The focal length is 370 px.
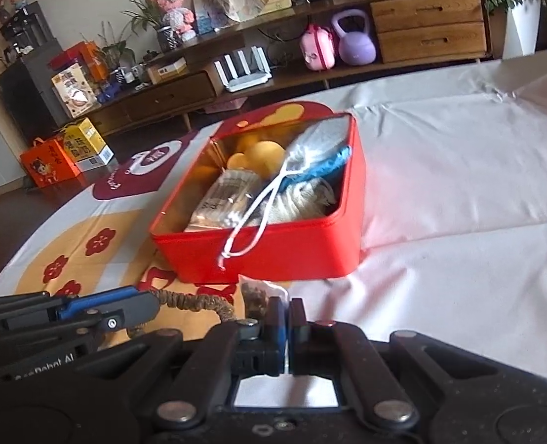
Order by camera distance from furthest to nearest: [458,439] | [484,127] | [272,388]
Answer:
[484,127] → [272,388] → [458,439]

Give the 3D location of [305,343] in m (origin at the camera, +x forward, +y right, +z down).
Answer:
(0.103, 0.009, 0.035)

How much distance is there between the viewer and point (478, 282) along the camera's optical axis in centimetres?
24.8

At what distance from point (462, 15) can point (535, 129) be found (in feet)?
4.251

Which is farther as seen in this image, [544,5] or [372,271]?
[544,5]

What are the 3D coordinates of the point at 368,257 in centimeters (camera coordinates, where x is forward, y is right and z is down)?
(30.8, 8.1, 3.1)

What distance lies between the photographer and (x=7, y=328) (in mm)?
177

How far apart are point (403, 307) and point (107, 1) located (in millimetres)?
2418

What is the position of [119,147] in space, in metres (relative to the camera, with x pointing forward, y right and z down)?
(2.224, -1.007, -0.485)

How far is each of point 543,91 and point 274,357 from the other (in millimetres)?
512

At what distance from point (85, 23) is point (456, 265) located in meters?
2.572

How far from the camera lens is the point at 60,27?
1.983 meters

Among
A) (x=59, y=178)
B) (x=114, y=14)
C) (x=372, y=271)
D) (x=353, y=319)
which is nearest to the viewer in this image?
(x=353, y=319)

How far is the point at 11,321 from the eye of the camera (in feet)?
0.595

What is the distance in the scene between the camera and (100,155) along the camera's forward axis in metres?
2.108

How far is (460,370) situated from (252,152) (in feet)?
1.139

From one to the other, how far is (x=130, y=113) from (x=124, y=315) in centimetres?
206.2

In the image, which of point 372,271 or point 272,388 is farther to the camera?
point 372,271

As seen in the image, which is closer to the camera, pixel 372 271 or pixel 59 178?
pixel 372 271

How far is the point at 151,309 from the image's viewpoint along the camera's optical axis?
21.2cm

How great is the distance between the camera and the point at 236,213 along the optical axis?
0.346m

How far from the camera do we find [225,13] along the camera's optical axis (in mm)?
1719

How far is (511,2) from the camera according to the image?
112.0 cm
